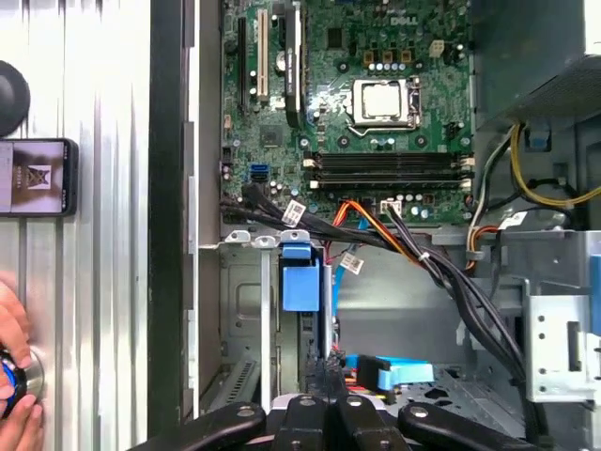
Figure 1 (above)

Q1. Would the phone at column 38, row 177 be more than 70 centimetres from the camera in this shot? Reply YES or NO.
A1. NO.

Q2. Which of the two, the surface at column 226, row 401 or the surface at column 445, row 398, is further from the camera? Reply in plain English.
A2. Ranking the surface at column 226, row 401 and the surface at column 445, row 398 by depth, the farther comes out as the surface at column 445, row 398.

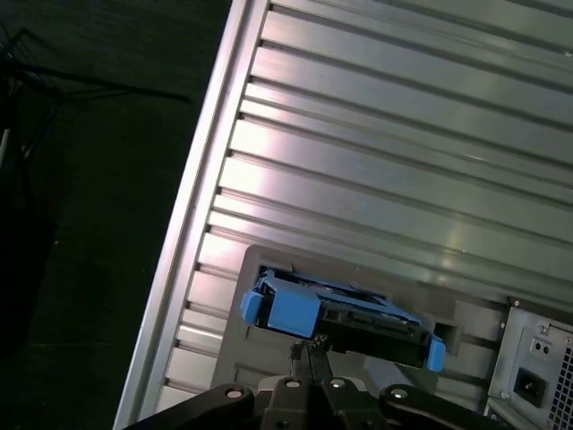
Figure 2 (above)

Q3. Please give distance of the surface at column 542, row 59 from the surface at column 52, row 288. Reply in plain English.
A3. In the real scene, the surface at column 542, row 59 and the surface at column 52, row 288 are separated by 133.7 centimetres, point to point.

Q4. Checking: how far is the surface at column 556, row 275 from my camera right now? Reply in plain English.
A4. The surface at column 556, row 275 sits 36.3 centimetres from the camera.

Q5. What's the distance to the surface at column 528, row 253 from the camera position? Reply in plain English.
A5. From where the picture was taken, the surface at column 528, row 253 is about 36.2 centimetres away.

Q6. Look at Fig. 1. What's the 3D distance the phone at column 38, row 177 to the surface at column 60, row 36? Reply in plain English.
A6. In the real scene, the phone at column 38, row 177 and the surface at column 60, row 36 are separated by 15.4 centimetres, point to point.

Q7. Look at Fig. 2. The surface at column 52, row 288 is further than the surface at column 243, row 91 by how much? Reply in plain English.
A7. Measured from the camera, the surface at column 52, row 288 sits behind the surface at column 243, row 91 by 76.9 centimetres.

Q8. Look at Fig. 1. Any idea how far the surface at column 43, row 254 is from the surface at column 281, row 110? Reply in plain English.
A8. A string stretched from the surface at column 43, row 254 to the surface at column 281, row 110 would measure 28.8 centimetres.

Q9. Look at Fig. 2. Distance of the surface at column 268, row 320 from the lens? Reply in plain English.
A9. The surface at column 268, row 320 lies at roughly 19.9 centimetres from the camera.

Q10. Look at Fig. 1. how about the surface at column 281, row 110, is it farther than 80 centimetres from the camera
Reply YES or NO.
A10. NO.

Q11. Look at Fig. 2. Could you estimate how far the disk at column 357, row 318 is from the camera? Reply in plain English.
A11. The disk at column 357, row 318 is at a depth of 20.3 centimetres.

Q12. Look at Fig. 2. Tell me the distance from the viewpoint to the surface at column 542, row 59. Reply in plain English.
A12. The surface at column 542, row 59 lies at roughly 36.6 centimetres from the camera.

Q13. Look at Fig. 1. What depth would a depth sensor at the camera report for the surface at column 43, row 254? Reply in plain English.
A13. The estimated depth of the surface at column 43, row 254 from the camera is 38.4 centimetres.

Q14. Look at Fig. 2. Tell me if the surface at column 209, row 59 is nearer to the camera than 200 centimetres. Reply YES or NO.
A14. YES.

